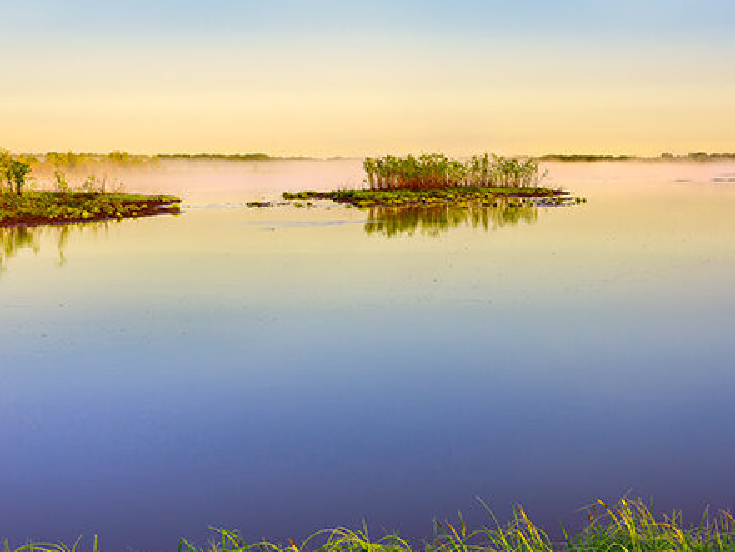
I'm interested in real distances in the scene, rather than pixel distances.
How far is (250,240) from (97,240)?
5876 millimetres

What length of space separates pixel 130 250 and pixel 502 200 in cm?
2992

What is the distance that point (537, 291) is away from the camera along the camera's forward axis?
17318mm

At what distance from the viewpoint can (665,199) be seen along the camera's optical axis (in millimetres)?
52995

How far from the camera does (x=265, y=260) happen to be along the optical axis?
23581 mm

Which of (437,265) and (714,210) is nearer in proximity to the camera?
(437,265)

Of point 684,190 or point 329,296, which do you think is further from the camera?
point 684,190

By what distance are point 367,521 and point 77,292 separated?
1360cm

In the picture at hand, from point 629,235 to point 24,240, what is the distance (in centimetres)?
2309

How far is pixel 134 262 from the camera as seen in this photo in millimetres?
23346

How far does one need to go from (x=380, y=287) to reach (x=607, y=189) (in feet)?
190

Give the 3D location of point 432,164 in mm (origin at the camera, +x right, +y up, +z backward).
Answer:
(4939, 8386, -57173)

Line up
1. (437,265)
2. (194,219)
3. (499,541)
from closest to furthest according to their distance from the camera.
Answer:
1. (499,541)
2. (437,265)
3. (194,219)

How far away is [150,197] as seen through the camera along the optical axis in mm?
51694

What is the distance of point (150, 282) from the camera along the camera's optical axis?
1958 centimetres

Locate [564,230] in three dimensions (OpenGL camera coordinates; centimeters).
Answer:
(823, 188, -3130)

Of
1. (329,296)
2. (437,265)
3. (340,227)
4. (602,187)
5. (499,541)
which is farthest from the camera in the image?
(602,187)

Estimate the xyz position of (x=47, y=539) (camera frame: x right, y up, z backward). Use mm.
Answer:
(-2656, -2194, -6352)

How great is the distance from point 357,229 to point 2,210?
59.1 feet

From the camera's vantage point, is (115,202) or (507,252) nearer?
(507,252)

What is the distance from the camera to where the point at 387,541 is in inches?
236

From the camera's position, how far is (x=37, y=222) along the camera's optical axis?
36.6 m

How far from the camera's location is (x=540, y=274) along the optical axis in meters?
19.7
